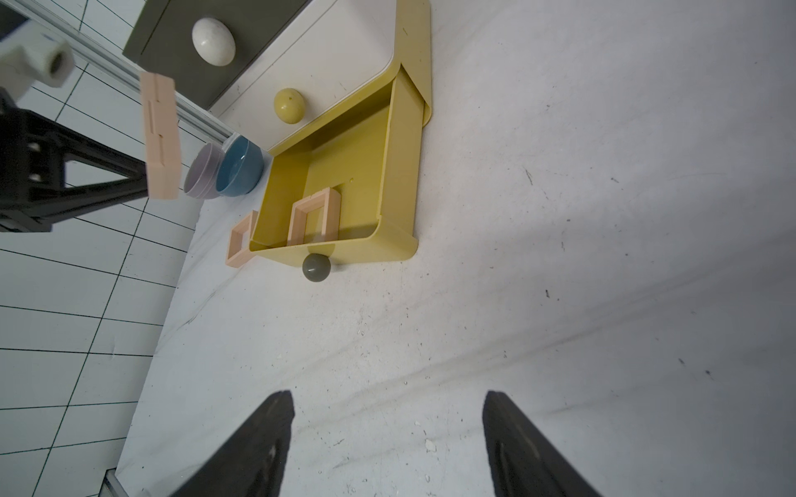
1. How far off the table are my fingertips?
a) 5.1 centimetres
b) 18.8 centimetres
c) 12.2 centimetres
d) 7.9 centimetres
c)
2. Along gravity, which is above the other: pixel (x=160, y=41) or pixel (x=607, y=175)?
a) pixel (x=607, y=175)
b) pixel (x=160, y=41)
b)
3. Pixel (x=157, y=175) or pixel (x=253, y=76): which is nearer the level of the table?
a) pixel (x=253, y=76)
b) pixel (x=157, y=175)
a)
